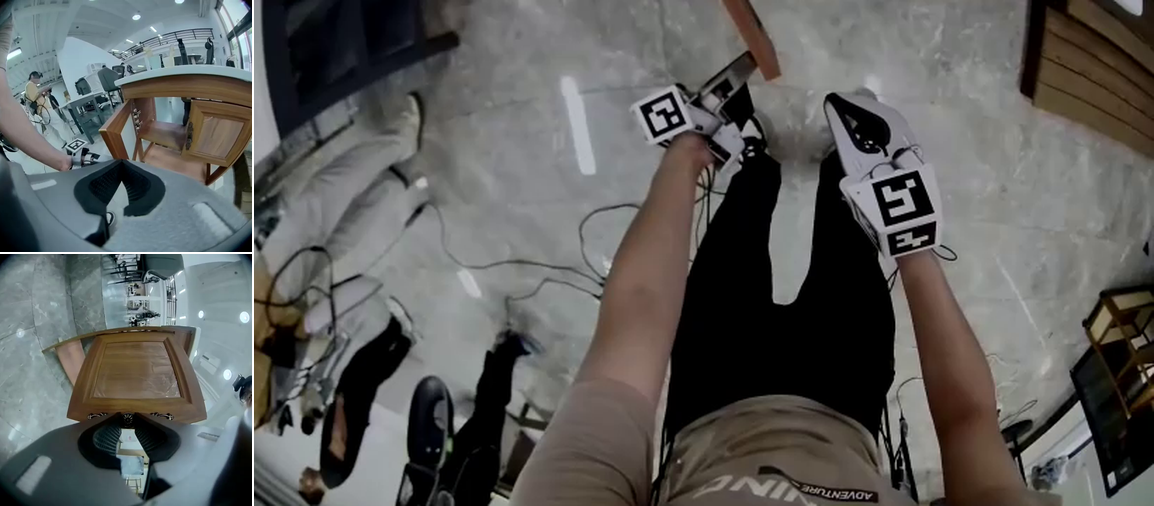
Does pixel 73,82 appear closer to the camera than the bare shelf at 166,132 in this picture?
(A) No (B) Yes
Answer: (A) No
From this vantage point, how far off is pixel 87,73?
(A) 2.66 m (B) 1.24 m (C) 5.74 m
Answer: (A) 2.66 m
What's the distance to pixel 113,85 from the camera position?
(A) 1.21 m (B) 0.59 m
Answer: (A) 1.21 m
If I'm looking through this camera, how far away is pixel 133,62?
(A) 5.14 m (B) 3.49 m
Answer: (A) 5.14 m
Pixel 61,148 and pixel 181,140: which of them is farther from the lens?
(A) pixel 181,140 (B) pixel 61,148
Answer: (B) pixel 61,148
